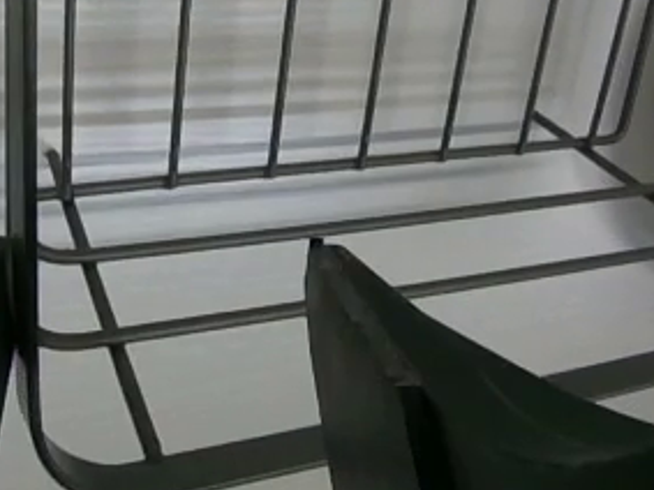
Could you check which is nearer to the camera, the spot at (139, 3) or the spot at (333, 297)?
the spot at (333, 297)

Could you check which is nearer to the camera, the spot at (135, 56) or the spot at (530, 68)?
the spot at (135, 56)

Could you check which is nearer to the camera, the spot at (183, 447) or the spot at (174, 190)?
the spot at (174, 190)

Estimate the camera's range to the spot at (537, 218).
about 14.2 inches

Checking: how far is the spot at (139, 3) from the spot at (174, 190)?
about 2.4 inches

